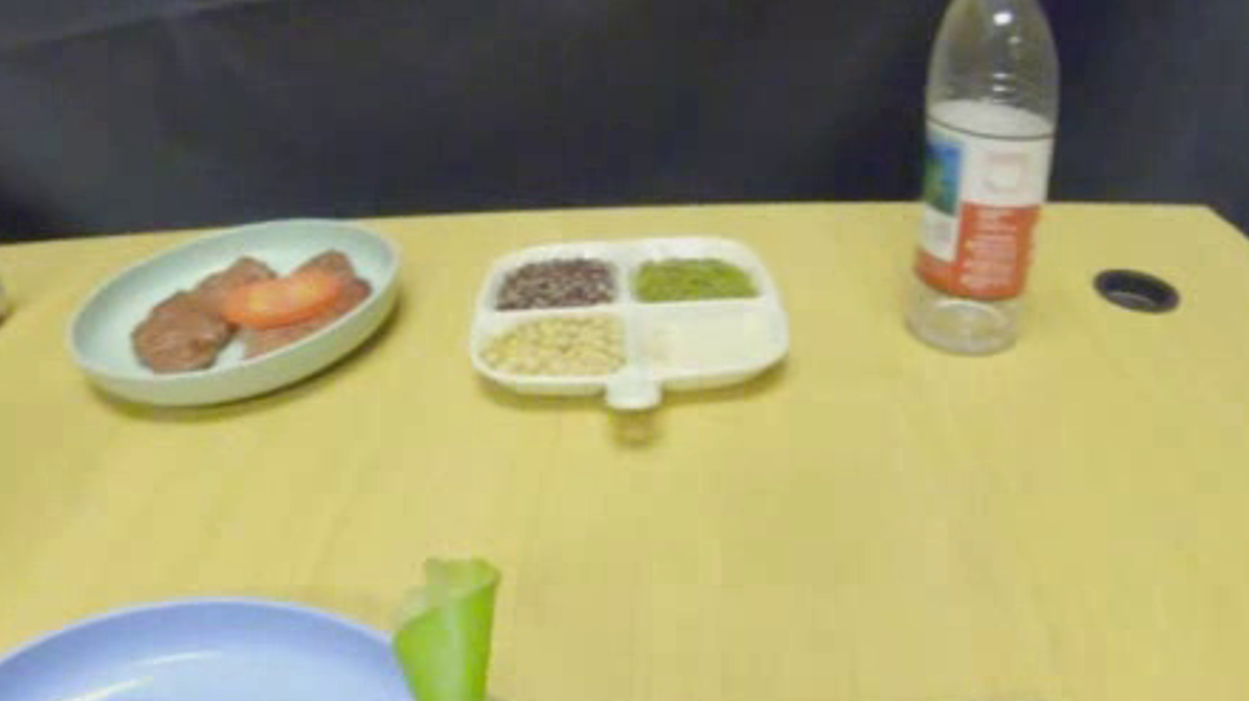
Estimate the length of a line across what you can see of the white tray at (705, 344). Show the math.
Actual size ≈ 16.4 cm
Edge pixels: (468, 332), (783, 316)
Size in pixels = sqrt((783 - 468)^2 + (332 - 316)^2) = 315 px
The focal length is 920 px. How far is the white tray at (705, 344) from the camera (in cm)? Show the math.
Depth = focal length * actual size / size in pixels = 920 * 16.4 / 315 = 47.9 cm
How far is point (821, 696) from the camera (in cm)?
26.0
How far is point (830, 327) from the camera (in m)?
0.467
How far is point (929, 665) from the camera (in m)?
0.262
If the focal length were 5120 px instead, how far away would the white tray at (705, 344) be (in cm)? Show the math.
Depth = focal length * actual size / size in pixels = 5120 * 16.4 / 315 = 266.6 cm
